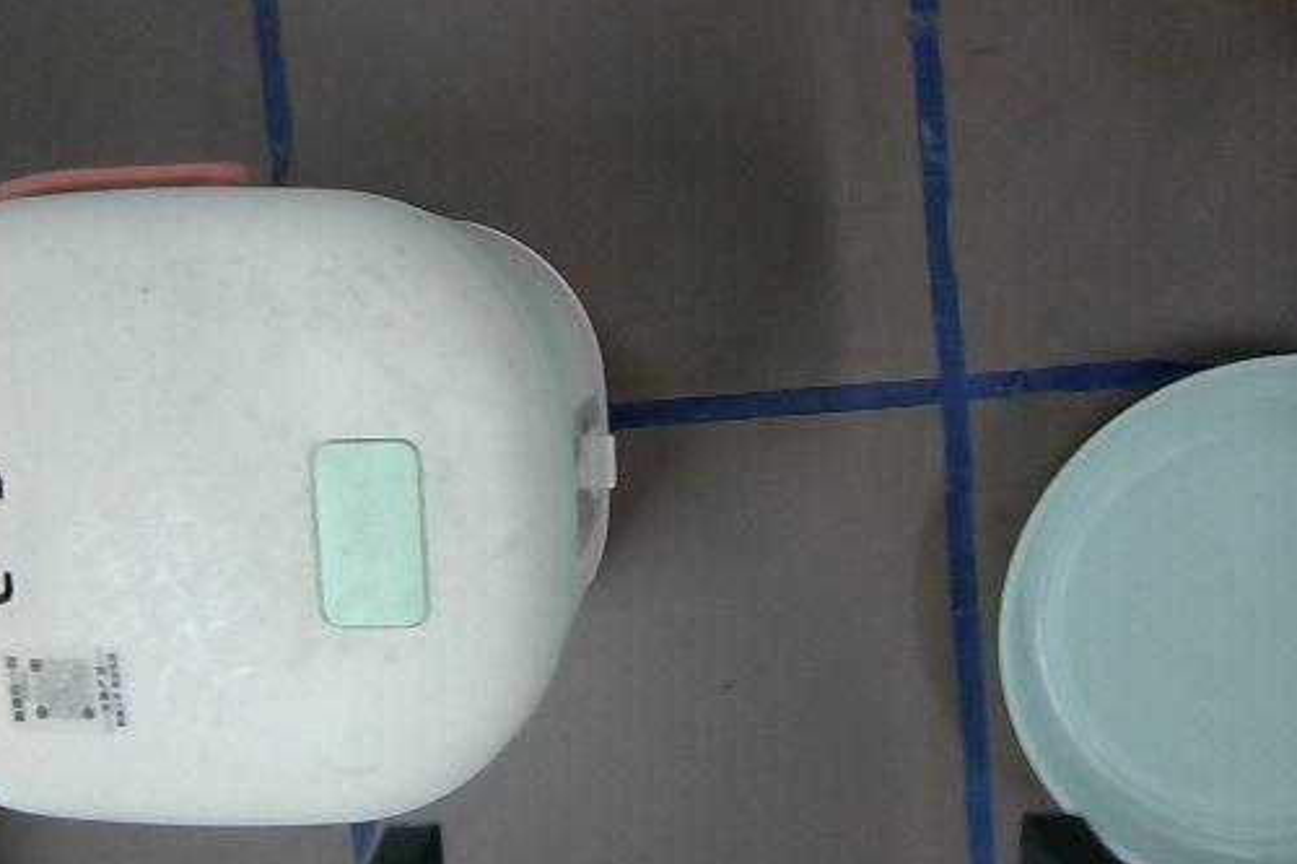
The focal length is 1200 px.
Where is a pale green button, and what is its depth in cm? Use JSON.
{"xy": [369, 509], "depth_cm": 28.2}
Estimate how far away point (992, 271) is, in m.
0.44
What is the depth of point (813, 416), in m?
0.46
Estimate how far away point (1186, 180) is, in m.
0.43
